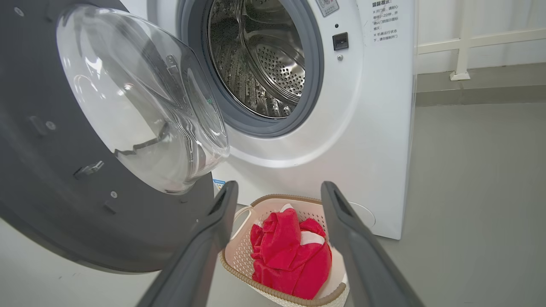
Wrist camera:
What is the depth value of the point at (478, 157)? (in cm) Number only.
64.5
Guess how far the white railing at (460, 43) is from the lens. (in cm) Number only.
88.9
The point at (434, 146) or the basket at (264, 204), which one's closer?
basket at (264, 204)
